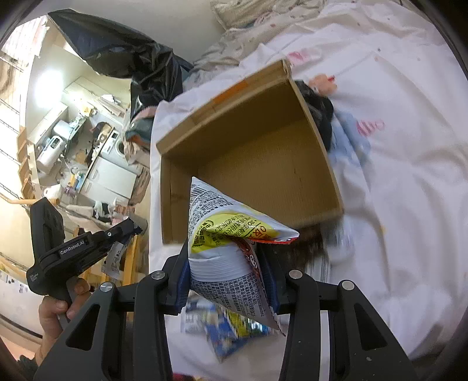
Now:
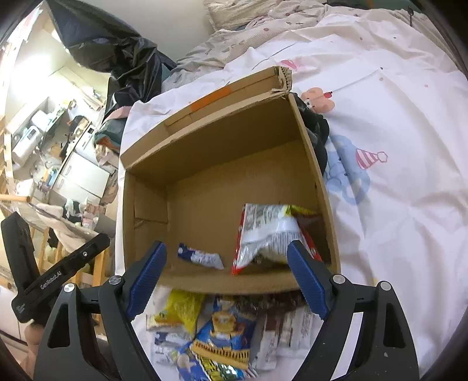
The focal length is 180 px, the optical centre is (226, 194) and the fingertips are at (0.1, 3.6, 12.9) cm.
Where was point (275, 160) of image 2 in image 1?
[289, 136]
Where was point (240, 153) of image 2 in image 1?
[259, 134]
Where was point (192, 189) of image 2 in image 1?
[220, 168]
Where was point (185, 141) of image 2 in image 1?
[212, 124]
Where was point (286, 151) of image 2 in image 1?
[296, 128]
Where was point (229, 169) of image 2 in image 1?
[251, 148]
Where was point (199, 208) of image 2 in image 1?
[228, 183]
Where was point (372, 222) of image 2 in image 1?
[375, 180]
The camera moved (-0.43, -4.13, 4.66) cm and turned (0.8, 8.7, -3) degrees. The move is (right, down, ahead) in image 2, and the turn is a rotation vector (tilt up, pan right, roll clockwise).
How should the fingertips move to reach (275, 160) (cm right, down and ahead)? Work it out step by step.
Same point in image 1: (289, 136)
Lens distortion: too large to triangulate
Depth by eye ≈ 25.8 cm
Right of the camera ≈ 7.3 cm
Down from the camera ≈ -5.2 cm
From the fingertips = (right, down, depth) - fingertips = (7.3, -5.2, 25.8) - (0.1, 3.6, 12.9) = (7.2, -8.8, 12.9) cm
Between the fingers? no
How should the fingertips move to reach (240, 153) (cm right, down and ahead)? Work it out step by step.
Same point in image 1: (259, 134)
Lens distortion: too large to triangulate
Depth by eye ≈ 27.6 cm
Right of the camera = (x - centre x) × depth / focal length = (240 - 226) × 27.6 / 180 = 2.1 cm
Down from the camera = (y - centre y) × depth / focal length = (153 - 194) × 27.6 / 180 = -6.3 cm
From the fingertips = (right, down, depth) - fingertips = (2.1, -6.3, 27.6) - (0.1, 3.6, 12.9) = (2.0, -9.9, 14.7) cm
Between the fingers? no
